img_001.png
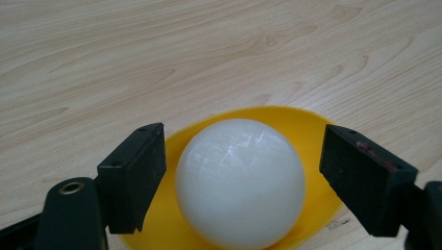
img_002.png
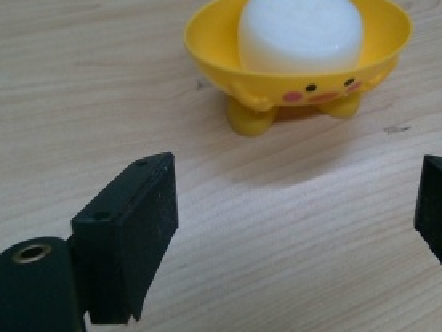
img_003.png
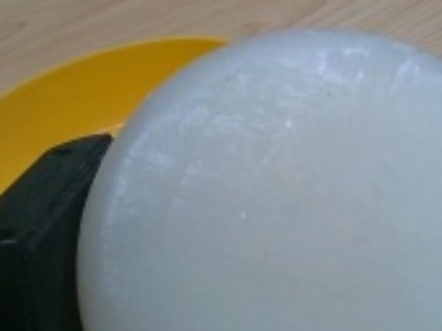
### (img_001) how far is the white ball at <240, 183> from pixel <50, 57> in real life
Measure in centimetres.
23.4

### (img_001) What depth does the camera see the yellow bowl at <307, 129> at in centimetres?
13.4

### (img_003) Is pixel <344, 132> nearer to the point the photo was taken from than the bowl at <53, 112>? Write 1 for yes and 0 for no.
1

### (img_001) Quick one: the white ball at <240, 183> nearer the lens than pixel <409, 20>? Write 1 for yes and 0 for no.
1

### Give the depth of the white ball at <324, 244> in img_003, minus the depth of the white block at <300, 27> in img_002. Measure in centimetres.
-9.5

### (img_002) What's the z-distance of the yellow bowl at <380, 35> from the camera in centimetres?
19.7

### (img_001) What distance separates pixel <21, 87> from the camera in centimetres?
20.0

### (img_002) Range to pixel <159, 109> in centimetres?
21.7

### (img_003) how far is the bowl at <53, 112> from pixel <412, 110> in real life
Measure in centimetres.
15.9

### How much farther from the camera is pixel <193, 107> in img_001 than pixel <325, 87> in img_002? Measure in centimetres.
3.1

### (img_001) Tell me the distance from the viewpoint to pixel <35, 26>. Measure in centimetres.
23.5

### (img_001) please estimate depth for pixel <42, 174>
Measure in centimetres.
16.6

